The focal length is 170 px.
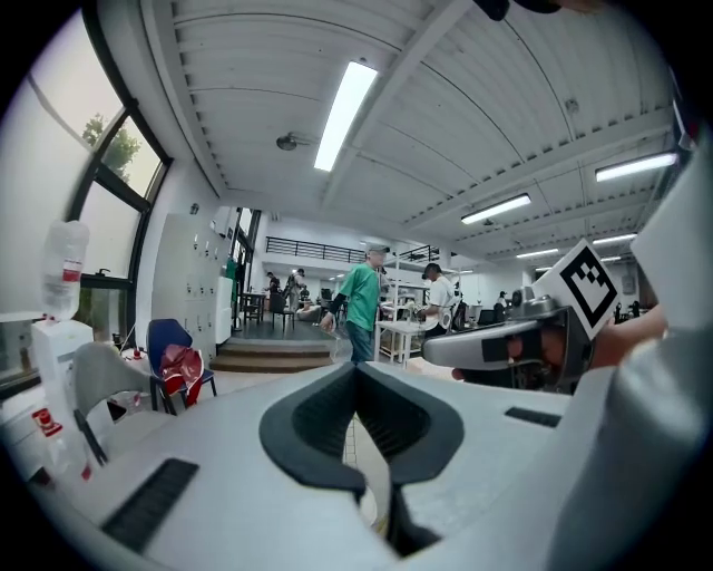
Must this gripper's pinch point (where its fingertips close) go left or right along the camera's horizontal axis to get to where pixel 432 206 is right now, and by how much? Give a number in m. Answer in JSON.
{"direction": "right", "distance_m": 1.462}

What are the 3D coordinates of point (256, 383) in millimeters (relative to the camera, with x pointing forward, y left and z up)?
(1693, 1198, -1226)

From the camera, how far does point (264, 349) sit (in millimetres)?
2359

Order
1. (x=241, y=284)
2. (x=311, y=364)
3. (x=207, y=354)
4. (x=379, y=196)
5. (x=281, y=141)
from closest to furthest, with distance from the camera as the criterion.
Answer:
(x=281, y=141) < (x=207, y=354) < (x=311, y=364) < (x=379, y=196) < (x=241, y=284)

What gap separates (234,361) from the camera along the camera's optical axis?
6.286 ft

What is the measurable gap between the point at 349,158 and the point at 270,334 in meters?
3.258

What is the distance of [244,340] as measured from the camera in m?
2.438

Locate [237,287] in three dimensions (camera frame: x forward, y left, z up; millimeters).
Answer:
(3003, 2379, -96)

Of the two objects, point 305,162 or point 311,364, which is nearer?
point 305,162

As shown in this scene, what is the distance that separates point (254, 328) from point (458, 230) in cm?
532.2

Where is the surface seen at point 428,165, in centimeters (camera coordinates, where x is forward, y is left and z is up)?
(185.8, -96.5, 154.7)

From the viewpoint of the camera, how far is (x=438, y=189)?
231.2cm

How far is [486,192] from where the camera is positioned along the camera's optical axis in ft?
6.334

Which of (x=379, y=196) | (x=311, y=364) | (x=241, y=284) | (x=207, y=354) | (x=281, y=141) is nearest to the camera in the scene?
(x=281, y=141)

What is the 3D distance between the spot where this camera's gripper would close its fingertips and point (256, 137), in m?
2.447

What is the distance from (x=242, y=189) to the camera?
239.9cm

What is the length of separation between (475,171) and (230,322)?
4396 millimetres

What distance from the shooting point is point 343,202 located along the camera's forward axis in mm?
2984

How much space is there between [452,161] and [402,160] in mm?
651

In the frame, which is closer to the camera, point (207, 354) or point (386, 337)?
point (207, 354)

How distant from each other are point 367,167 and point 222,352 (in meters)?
3.381

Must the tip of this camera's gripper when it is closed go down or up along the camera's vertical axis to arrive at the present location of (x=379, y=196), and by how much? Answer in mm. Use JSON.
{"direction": "up", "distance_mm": 1554}

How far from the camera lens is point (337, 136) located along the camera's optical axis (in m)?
1.206

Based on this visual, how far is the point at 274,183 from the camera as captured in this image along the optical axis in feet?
7.670

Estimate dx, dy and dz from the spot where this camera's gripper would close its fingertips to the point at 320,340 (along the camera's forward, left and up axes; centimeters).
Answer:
(294.5, 67.3, -105.3)

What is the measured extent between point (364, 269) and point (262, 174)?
2.173 meters

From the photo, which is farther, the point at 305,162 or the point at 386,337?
the point at 386,337
